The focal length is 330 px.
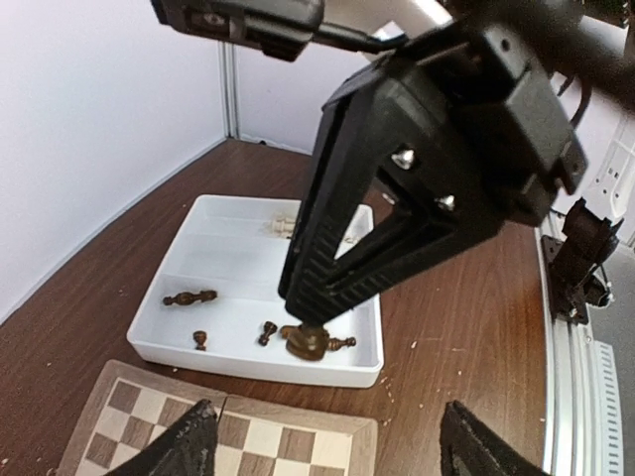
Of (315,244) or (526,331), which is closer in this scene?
(315,244)

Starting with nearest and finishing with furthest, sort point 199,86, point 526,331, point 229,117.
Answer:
point 526,331 < point 199,86 < point 229,117

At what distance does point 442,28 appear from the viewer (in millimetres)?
77

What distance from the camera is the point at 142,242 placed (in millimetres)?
471

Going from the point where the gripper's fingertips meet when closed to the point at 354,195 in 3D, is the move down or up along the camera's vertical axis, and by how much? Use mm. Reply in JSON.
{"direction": "up", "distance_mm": 68}

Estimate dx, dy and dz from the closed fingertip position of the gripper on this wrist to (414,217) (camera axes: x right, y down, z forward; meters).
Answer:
(0.031, -0.064, 0.027)

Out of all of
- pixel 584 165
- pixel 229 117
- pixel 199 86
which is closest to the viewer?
pixel 584 165

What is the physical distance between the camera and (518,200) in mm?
93

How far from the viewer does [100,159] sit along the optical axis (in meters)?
0.471

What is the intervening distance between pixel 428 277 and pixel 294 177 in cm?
32.3

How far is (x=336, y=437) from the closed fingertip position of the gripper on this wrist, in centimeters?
20.9

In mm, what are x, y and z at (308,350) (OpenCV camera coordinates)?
(-20, 110, 346)

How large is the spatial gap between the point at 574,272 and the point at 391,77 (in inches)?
19.89

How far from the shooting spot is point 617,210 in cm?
32.3

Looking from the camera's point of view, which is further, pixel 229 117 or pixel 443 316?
pixel 229 117

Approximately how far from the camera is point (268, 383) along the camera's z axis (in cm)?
32.7

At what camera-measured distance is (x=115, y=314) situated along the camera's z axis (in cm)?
36.7

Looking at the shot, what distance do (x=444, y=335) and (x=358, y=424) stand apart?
167 millimetres

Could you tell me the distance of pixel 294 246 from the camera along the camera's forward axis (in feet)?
0.394

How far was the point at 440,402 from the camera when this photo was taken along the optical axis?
0.318 metres

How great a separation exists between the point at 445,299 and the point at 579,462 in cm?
27.7

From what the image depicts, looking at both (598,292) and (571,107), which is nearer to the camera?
(598,292)

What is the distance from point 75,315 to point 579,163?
1.684ft

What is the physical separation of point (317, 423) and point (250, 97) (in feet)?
2.367

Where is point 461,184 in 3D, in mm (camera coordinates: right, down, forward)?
(43, -20, 99)

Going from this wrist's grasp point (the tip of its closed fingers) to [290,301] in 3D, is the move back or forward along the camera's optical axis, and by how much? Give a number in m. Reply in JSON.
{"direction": "forward", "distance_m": 0.018}

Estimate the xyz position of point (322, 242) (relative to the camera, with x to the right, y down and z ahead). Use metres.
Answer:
(-0.001, -0.002, 0.103)
